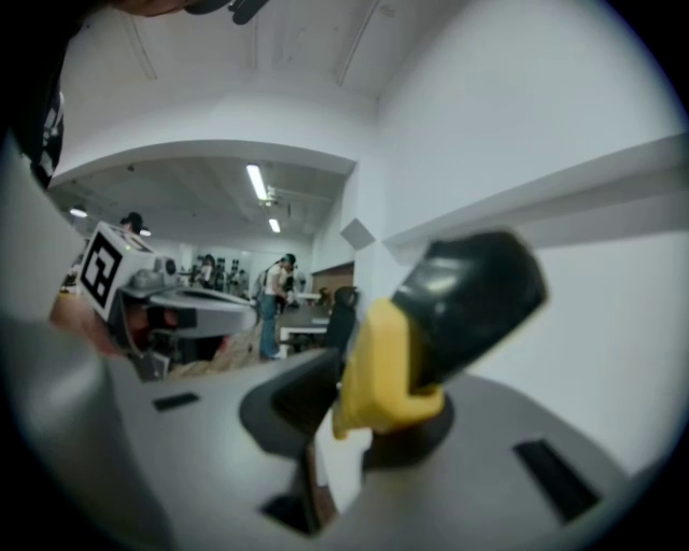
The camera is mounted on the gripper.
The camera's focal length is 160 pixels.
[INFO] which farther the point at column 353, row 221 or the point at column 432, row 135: the point at column 353, row 221
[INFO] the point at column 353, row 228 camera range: 1124 millimetres
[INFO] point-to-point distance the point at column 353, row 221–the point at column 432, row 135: 666 millimetres
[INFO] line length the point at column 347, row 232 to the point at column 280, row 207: 3245 millimetres
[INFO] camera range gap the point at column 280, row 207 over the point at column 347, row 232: 2451 millimetres
